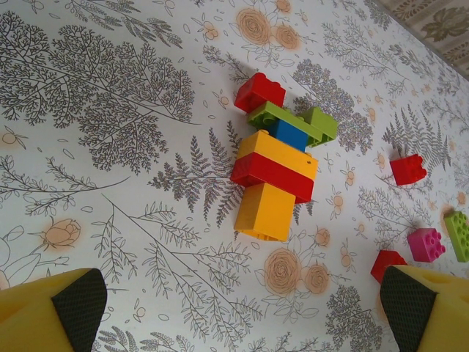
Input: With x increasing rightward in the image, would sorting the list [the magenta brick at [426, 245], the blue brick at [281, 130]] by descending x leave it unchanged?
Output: yes
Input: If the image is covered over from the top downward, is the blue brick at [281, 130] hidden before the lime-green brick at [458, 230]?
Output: yes
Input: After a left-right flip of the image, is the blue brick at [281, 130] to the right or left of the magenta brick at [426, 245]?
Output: right
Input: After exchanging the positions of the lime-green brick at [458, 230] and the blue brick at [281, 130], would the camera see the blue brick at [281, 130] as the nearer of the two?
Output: no
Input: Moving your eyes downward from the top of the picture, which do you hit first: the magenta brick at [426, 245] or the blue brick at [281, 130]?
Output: the blue brick
